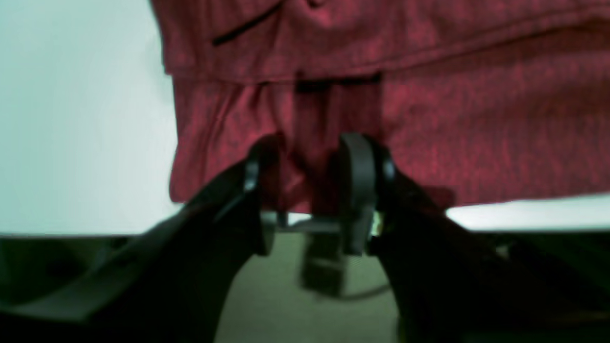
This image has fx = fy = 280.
The range from the camera to the spot at (24, 208) is 163 millimetres.
The spot at (413, 76) sits 115 millimetres from the camera.
Between the spot at (205, 134) and the spot at (126, 215), the one that lies farther from the camera is the spot at (126, 215).
